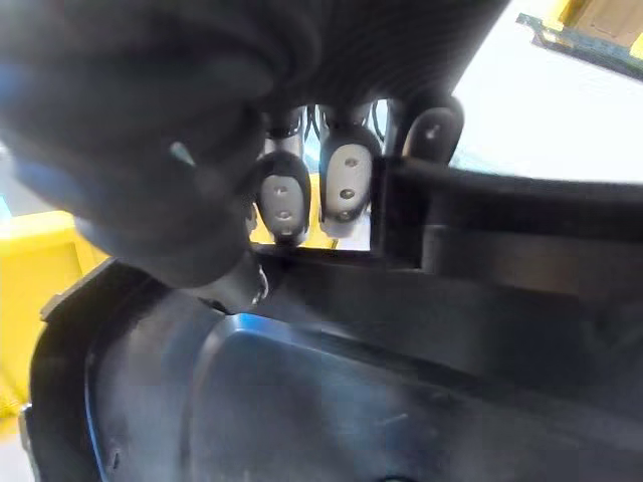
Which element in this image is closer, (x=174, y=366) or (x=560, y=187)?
(x=560, y=187)

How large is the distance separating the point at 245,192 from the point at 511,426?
0.343ft

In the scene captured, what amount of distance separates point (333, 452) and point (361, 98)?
12.8cm

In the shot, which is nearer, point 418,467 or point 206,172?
point 206,172

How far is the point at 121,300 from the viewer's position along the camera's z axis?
0.17 m

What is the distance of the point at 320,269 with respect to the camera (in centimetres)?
11.3

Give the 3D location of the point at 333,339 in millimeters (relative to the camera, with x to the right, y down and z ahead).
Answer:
(7, 34, 118)

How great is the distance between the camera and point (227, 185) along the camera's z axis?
6.5cm

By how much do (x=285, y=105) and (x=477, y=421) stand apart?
11.0 centimetres

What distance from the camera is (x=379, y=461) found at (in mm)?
112

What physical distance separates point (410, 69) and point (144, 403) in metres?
0.22

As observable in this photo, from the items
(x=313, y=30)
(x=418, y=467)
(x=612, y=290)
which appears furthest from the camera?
(x=418, y=467)

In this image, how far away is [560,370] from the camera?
0.283 feet

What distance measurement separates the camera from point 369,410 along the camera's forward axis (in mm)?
111

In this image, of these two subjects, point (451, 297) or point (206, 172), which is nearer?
point (206, 172)

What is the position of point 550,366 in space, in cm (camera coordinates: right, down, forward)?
(6.8, 3.3, 8.7)

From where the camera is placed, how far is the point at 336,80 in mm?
62

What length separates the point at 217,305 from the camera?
0.10m

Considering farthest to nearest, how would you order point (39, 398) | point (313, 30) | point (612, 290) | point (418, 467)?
1. point (39, 398)
2. point (418, 467)
3. point (612, 290)
4. point (313, 30)

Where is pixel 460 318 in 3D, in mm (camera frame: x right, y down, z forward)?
(47, 21, 98)

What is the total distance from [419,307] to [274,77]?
81mm

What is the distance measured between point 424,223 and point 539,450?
0.252 feet

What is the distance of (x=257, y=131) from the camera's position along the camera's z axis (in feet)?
0.21
